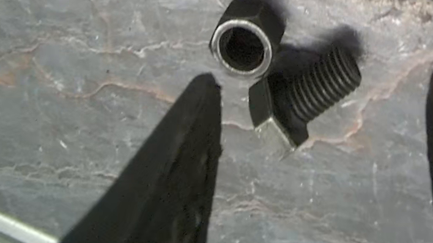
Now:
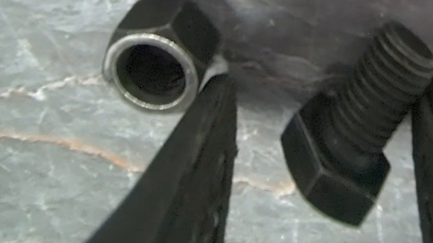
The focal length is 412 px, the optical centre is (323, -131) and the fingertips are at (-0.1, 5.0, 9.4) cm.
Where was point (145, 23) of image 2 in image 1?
[242, 13]
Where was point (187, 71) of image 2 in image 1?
[265, 48]
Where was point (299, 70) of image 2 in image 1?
[323, 49]
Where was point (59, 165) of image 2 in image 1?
[145, 109]
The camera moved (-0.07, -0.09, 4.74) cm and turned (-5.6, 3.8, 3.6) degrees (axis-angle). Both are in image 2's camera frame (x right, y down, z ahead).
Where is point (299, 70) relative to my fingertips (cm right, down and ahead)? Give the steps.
Same point in image 1: (323, 49)
Lens distortion: small
Without the rotation = (323, 49) rotated by (5.6, -3.8, -3.6) degrees = (306, 4)
Disparity in y = 4 - 70 = -66 px
Pixels from centre = 4 - (-131) = 135 px
Depth = (focal length * move down - pixels from centre * move ahead) / disparity = (412 * (-0.09) - 135 * 4.74) / (-66) = (-37.08 - 639.9) / (-66) = -676.98 / (-66) = 10.3 cm
Right of the camera: about -0.6 cm
Down from the camera: about 4.7 cm
Offset = (right, down, depth) - fingertips = (-0.6, 4.7, 10.3) - (-0.1, 5.0, 9.4) = (-0.5, -0.3, 0.9) cm
Between the fingers? maybe
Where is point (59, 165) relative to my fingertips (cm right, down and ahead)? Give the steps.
Same point in image 1: (145, 109)
Lens distortion: small
Without the rotation = (145, 109) rotated by (5.6, -3.8, -3.6) degrees = (136, 75)
Disparity in y = 75 - 165 = -90 px
Pixels from centre = 75 - (-131) = 206 px
Depth = (focal length * move down - pixels from centre * move ahead) / disparity = (412 * (-0.09) - 206 * 4.74) / (-90) = (-37.08 - 976.44) / (-90) = -1013.52 / (-90) = 11.3 cm
Right of the camera: about -7.3 cm
Down from the camera: about 7.7 cm
Offset = (right, down, depth) - fingertips = (-7.3, 7.7, 11.3) - (-0.1, 5.0, 9.4) = (-7.2, 2.7, 1.9) cm
Between the fingers? no
